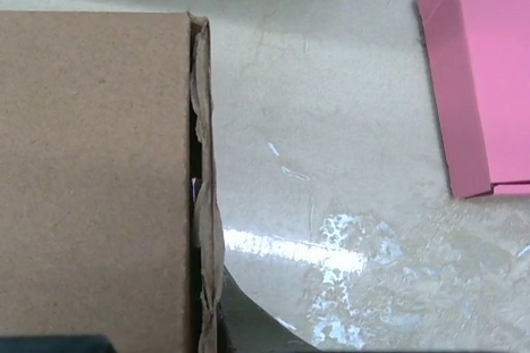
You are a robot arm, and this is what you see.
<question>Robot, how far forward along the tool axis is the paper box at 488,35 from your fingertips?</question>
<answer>15.2 cm</answer>
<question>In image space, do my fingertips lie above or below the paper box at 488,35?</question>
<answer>below</answer>
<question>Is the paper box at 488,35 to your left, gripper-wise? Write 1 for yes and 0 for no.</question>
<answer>0</answer>
